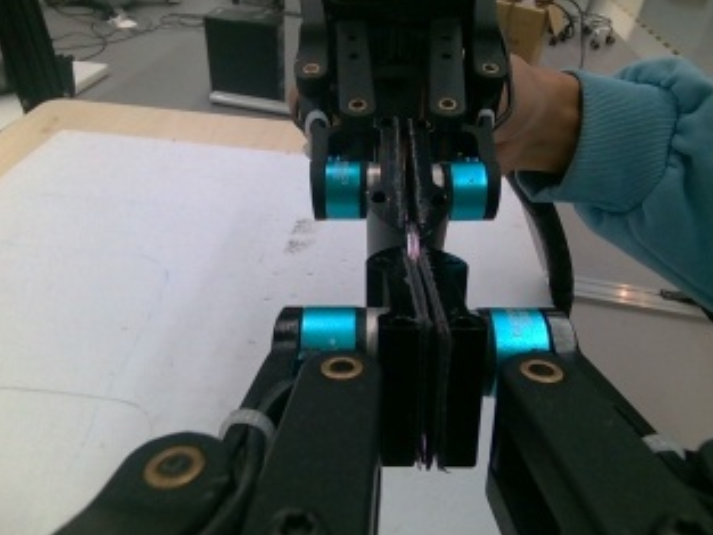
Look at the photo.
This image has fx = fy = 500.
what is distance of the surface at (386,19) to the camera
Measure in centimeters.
16.3cm.
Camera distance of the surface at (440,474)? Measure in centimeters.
28.2cm.
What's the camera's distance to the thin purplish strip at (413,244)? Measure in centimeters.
10.8cm.
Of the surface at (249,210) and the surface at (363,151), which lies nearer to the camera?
The surface at (363,151).
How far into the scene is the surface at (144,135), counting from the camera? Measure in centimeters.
58.2cm.
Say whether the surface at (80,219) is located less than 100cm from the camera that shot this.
Yes.
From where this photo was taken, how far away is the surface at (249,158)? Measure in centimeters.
53.3cm.
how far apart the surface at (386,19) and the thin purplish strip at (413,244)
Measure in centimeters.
9.5cm.
